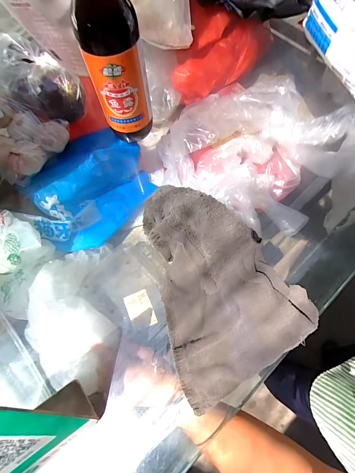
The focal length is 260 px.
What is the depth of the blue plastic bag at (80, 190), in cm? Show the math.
Edges: (40, 232), (139, 146)
Actual span ~ 25.4 cm
Span in the image = sqrt((139 - 40)**2 + (232 - 146)**2) = 131 px
Distance = focal length * actual span / span in the image = 260 * 25.4 / 131 = 50.4 cm
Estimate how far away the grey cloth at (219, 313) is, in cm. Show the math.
Edges: (148, 197), (269, 366)
Actual span ~ 27.1 cm
Span in the image = sqrt((269 - 148)**2 + (366 - 197)**2) = 208 px
Distance = focal length * actual span / span in the image = 260 * 27.1 / 208 = 33.9 cm
